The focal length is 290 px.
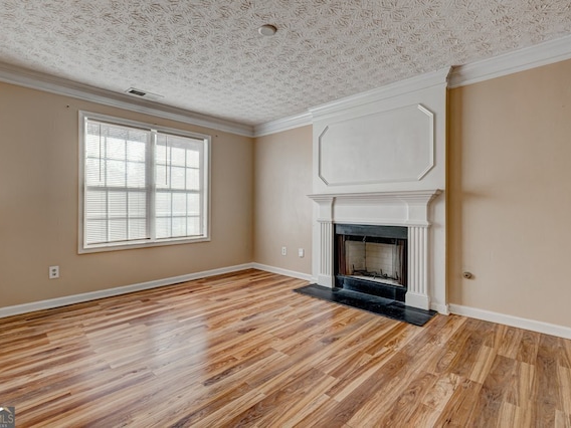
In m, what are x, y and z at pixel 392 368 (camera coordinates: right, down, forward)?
(0.74, 1.07, 2.08)

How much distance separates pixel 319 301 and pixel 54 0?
11.5 feet

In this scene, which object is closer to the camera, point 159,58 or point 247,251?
point 159,58

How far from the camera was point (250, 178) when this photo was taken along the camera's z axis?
5.24 metres

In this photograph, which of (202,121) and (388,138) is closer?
(388,138)

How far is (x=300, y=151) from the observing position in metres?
4.57

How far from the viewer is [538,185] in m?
2.73

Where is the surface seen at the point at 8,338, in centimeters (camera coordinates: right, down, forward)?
(-235, 105, 238)

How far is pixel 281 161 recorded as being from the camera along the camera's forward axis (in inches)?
190

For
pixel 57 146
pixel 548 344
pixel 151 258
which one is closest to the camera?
pixel 548 344

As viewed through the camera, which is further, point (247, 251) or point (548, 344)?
point (247, 251)

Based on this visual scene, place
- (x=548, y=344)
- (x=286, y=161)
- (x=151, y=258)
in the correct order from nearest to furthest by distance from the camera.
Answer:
1. (x=548, y=344)
2. (x=151, y=258)
3. (x=286, y=161)

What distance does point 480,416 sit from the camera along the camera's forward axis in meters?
1.63

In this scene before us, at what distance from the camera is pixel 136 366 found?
2023mm

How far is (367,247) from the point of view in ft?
12.8

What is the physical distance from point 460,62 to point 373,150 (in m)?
1.18

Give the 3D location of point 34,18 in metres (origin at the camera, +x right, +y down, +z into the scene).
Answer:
(-1.87, -1.45, 2.10)

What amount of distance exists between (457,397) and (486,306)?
60.4 inches

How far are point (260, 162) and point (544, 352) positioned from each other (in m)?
4.19

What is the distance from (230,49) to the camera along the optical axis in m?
2.59

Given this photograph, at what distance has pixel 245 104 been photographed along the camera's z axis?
158 inches

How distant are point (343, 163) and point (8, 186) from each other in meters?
3.75

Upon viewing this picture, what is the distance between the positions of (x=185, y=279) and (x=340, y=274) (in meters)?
2.26
